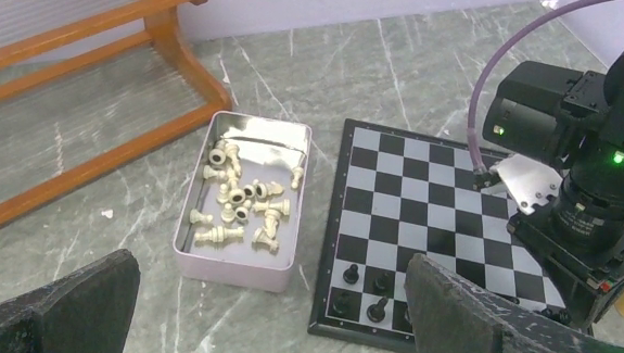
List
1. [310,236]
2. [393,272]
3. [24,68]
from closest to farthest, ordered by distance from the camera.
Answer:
[393,272] < [310,236] < [24,68]

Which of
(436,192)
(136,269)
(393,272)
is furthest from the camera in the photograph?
(436,192)

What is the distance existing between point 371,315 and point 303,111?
297 millimetres

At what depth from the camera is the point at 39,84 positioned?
0.585 m

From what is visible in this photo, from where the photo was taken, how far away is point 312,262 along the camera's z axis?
19.43 inches

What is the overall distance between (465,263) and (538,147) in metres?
0.170

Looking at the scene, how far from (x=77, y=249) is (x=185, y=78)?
27.3 cm

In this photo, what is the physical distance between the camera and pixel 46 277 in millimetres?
443

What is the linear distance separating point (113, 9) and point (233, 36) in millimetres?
232

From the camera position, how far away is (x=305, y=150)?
21.77 inches

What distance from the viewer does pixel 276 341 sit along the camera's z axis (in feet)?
1.433

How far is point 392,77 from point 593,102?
0.383 m

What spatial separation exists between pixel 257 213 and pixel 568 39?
0.637 m

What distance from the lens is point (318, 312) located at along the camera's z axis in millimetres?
443

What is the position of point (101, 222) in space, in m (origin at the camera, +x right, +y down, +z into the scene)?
(-0.226, 0.049, 0.488)

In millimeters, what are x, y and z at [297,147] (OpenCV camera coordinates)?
(-18, -35, 567)

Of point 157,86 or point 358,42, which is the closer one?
point 157,86

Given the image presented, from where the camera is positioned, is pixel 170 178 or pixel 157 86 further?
pixel 157 86

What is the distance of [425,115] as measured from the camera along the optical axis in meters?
0.657

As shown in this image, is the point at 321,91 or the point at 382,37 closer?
the point at 321,91

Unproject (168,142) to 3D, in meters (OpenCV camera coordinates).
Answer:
(-0.175, -0.041, 0.567)

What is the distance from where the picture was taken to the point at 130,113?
584 mm

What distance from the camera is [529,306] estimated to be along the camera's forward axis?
47.7 cm
